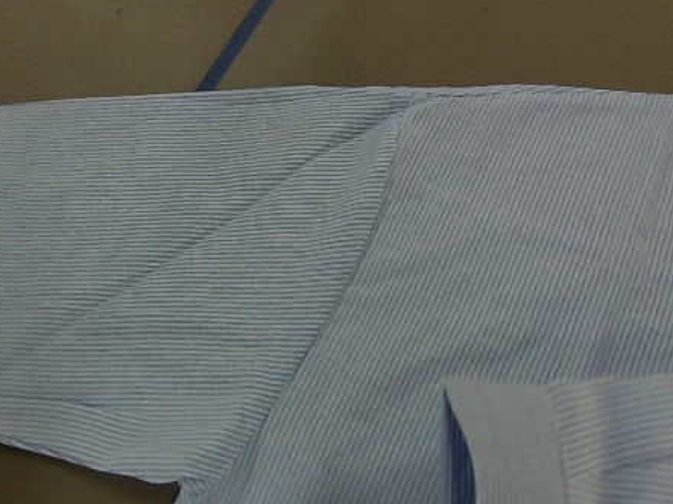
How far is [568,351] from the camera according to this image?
0.975 feet

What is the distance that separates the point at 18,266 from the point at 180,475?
14.2 centimetres

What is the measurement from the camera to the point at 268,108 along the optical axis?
375 millimetres

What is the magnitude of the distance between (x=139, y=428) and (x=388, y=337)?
0.382 ft

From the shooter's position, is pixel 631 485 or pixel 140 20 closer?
pixel 631 485

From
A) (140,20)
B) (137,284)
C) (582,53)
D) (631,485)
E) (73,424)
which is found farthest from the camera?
(140,20)

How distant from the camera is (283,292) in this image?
0.325 metres

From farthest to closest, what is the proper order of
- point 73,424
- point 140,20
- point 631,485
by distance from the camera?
1. point 140,20
2. point 73,424
3. point 631,485

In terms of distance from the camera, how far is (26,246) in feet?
1.158

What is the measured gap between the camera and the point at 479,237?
0.326m

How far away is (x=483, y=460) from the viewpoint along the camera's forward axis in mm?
247

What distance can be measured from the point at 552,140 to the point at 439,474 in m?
0.171

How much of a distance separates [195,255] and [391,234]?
0.095 meters

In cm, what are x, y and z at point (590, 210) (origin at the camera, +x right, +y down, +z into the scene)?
(11.7, -1.9, 32.7)

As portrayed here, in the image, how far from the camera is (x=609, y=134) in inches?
13.56

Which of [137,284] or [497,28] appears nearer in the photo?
[137,284]

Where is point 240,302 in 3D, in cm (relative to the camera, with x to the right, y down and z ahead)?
(-4.5, 2.4, 32.5)

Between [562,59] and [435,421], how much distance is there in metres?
0.201

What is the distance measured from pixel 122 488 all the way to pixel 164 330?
0.072m

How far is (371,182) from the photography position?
0.344 m

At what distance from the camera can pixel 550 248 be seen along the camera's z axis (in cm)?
32.0

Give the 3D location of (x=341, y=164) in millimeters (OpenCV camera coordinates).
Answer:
(2, -44, 354)

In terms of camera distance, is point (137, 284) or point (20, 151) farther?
point (20, 151)
